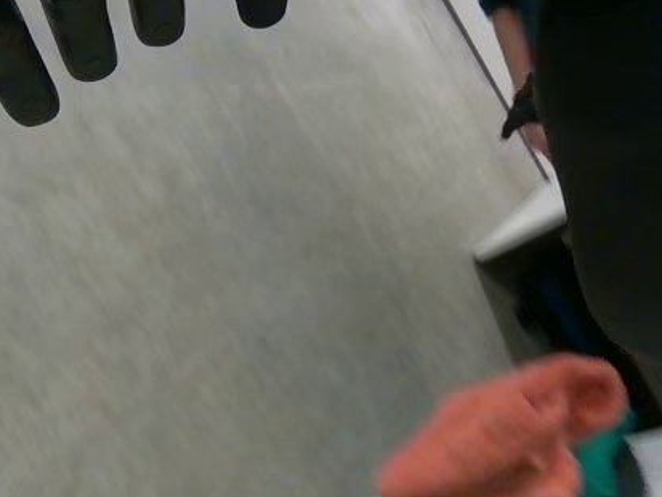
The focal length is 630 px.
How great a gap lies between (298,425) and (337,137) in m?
0.724

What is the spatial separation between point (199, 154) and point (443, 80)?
1378mm

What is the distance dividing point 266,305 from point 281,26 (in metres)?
0.754

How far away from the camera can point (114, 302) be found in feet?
2.649

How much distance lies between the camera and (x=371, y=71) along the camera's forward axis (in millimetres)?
1767

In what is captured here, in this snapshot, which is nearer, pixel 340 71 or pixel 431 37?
pixel 340 71

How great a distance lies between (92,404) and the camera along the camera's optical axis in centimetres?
72.1

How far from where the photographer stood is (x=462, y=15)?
2547mm

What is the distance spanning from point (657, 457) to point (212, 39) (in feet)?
3.375

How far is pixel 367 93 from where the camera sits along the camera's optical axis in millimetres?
1695

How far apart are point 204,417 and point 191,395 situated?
3.5 cm

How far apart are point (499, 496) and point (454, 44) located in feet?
7.371

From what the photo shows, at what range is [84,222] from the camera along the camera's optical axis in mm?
823

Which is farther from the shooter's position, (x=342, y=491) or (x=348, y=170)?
(x=348, y=170)

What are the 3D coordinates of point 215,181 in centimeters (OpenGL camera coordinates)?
(-19.8, 11.4, -107.0)

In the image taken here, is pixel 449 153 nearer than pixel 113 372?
No

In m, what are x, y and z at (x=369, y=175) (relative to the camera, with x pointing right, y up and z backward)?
(0.088, 0.171, -1.498)

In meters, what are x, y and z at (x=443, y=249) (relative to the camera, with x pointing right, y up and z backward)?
(0.285, -0.003, -1.647)

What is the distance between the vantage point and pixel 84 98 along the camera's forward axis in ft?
3.008

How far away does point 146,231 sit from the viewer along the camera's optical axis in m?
0.901

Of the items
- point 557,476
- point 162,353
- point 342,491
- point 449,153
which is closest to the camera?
point 557,476

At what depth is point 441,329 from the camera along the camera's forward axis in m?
1.454

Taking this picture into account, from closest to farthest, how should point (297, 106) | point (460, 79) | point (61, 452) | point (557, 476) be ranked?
1. point (557, 476)
2. point (61, 452)
3. point (297, 106)
4. point (460, 79)
